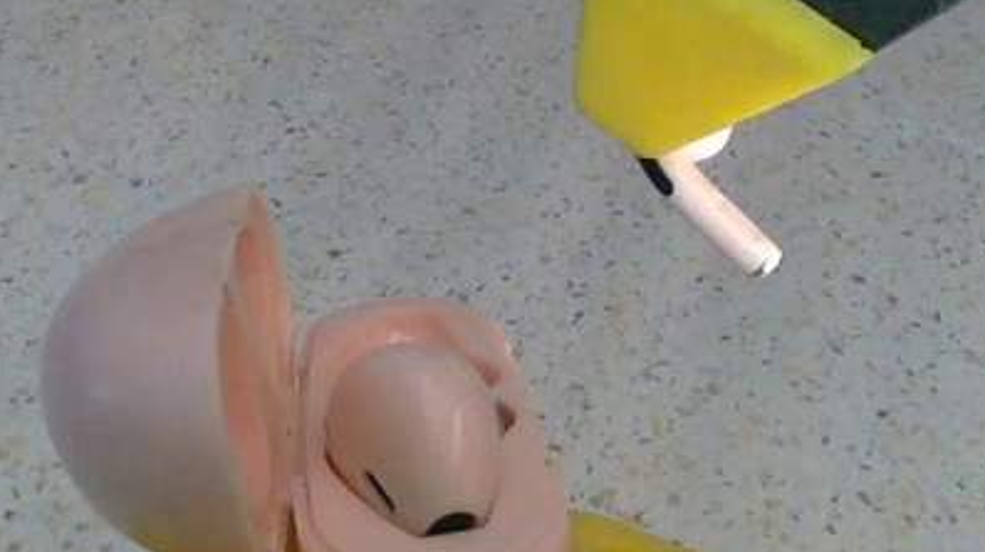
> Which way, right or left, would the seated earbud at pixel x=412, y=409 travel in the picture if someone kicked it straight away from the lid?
right
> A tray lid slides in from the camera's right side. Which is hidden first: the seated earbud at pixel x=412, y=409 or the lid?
the seated earbud
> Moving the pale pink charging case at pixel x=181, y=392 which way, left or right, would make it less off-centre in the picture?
right
